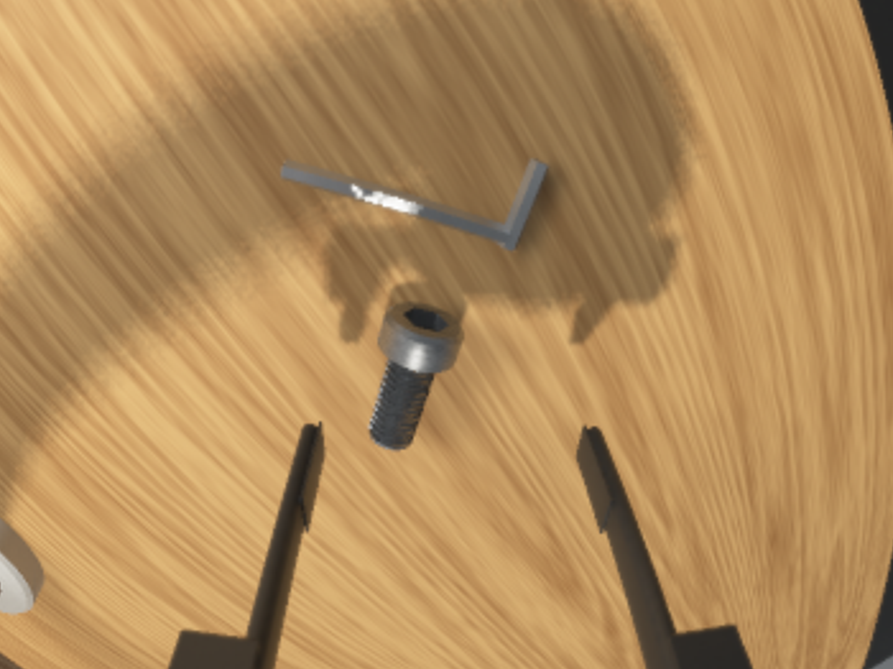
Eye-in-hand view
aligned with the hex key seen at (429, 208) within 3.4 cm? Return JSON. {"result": false}
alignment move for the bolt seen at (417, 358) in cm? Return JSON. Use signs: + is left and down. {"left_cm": 1.0, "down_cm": -1.4}
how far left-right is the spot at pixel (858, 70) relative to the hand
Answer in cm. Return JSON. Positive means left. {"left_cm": -14.0}
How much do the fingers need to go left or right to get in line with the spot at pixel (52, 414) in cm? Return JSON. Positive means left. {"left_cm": 16.3}
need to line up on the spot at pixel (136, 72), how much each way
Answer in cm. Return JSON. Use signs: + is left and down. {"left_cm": 9.3, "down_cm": -9.7}
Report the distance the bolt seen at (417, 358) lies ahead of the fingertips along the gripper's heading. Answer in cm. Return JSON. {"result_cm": 1.9}
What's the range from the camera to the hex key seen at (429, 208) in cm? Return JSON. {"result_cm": 15.5}
